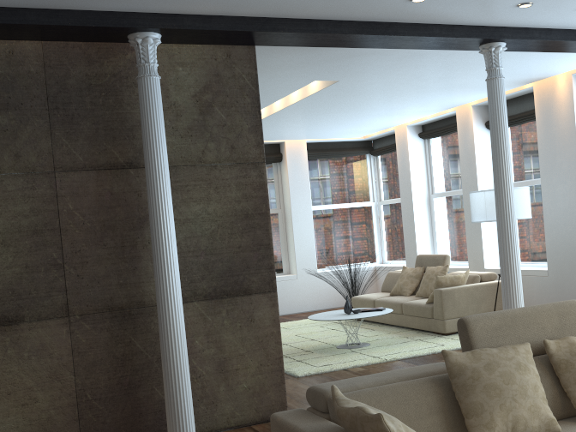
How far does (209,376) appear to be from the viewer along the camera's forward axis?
5.69 meters

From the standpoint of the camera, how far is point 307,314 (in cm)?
1300

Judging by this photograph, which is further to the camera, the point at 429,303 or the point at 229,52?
the point at 429,303

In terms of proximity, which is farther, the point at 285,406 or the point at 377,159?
the point at 377,159

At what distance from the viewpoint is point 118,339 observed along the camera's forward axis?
215 inches

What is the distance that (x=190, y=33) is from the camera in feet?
17.9

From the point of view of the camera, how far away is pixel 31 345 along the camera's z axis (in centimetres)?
526

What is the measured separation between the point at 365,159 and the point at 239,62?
8.55m

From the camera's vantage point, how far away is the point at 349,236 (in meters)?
14.0

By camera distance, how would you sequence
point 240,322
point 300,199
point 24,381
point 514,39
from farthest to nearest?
1. point 300,199
2. point 514,39
3. point 240,322
4. point 24,381

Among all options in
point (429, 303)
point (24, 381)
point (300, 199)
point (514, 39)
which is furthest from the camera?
point (300, 199)

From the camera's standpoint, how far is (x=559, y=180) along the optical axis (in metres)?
9.10

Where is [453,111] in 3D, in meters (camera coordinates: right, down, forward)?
(2.43, -1.55, 11.14)

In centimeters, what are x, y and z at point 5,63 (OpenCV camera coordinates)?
(-189, -102, 531)

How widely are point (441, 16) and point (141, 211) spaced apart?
2.70 meters

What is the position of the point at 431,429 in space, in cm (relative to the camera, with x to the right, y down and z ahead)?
(67, 99, 347)

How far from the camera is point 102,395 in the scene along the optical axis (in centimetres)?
541

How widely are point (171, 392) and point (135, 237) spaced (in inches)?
44.7

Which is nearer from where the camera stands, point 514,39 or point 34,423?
point 34,423

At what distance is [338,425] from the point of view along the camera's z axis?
10.9 feet

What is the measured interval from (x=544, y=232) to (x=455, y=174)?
2.26 meters

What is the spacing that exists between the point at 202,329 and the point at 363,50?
2.87 meters

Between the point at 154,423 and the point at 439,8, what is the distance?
3673 millimetres
